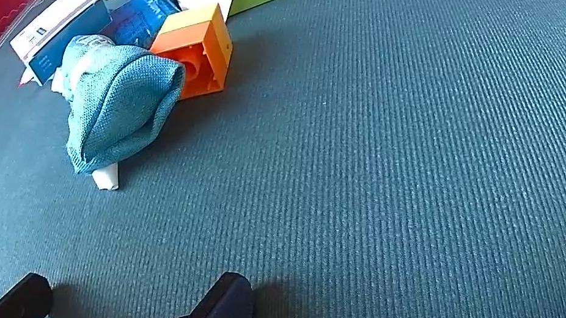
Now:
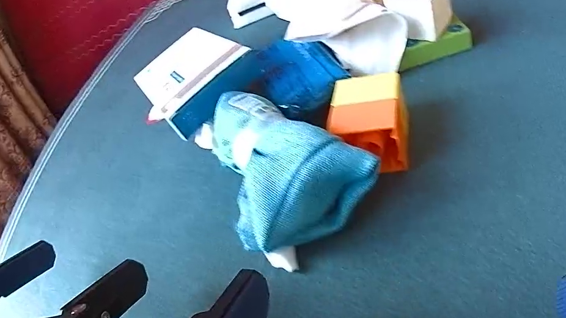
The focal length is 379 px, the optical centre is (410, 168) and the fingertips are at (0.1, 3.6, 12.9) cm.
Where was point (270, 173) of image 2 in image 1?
[91, 86]
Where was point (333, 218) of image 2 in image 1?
[147, 132]
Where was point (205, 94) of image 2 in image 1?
[60, 40]
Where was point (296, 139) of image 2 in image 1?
[116, 56]
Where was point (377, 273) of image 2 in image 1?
[183, 182]
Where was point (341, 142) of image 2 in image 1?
[154, 55]
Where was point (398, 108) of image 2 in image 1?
[213, 30]
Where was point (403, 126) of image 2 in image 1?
[221, 51]
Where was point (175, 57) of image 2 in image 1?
[43, 17]
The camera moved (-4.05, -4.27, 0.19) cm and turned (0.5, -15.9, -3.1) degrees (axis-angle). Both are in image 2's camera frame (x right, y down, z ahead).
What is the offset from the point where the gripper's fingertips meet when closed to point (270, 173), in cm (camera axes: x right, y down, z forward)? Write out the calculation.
In image 1: (91, 86)
Lens distortion: too large to triangulate
Depth by eye ~ 14.8 cm
Right of the camera ~ -5.7 cm
Down from the camera ~ 0.2 cm
Offset = (right, down, depth) - fingertips = (-5.7, 0.2, 14.8) - (0.1, 3.6, 12.9) = (-5.8, -3.4, 1.9) cm
If I closed now, would that point be between the fingertips? no
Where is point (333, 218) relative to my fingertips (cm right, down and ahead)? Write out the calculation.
In image 1: (147, 132)
Lens distortion: too large to triangulate
Depth by eye ~ 16.5 cm
Right of the camera = (x - centre x) * depth / focal length = (333 - 410) * 16.5 / 379 = -3.4 cm
Down from the camera = (y - centre y) * depth / focal length = (218 - 168) * 16.5 / 379 = 2.2 cm
Offset = (right, down, depth) - fingertips = (-3.4, 2.2, 16.5) - (0.1, 3.6, 12.9) = (-3.5, -1.4, 3.6) cm
If I closed now, would that point be between the fingertips? no
